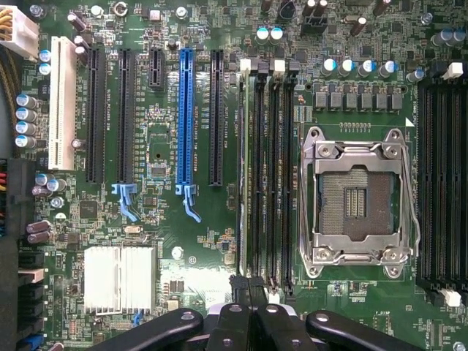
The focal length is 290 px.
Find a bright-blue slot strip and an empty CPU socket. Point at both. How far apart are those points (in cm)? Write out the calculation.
Bright-blue slot strip: pixel (186, 117), depth: about 19.4 cm
Empty CPU socket: pixel (358, 201), depth: about 19.7 cm
Gap in the image plane: about 13.1 cm
Depth gap = 19.7 - 19.4 = 0.3 cm
Total distance = sqrt(gap in the image plane^2 + depth gap^2) = sqrt(13.1^2 + 0.3^2) = 13.1 cm
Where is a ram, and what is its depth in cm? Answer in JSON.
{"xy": [246, 175], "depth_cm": 19.3}
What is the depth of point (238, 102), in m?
0.200
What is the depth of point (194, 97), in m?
0.200
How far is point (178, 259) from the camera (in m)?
0.198
